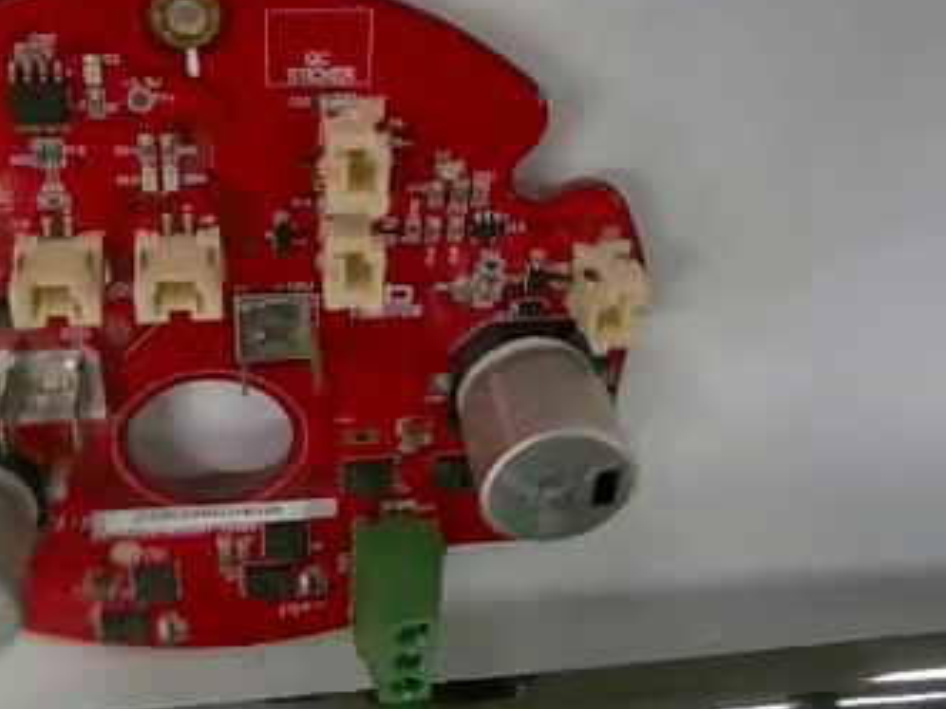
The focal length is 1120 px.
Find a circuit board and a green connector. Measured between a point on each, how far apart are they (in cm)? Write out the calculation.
Circuit board: at (323, 203), depth ≈ 10.5 cm
Green connector: at (400, 576), depth ≈ 12.8 cm
Difference across the image ≈ 4.2 cm
Depth difference = 12.8 - 10.5 = 2.3 cm
Straight-line distance = √(difference across the image² + depth difference²) = √(4.2² + 2.3²) = 4.8 cm
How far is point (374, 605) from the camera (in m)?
0.128
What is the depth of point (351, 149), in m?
0.101
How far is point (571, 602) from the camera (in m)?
0.144
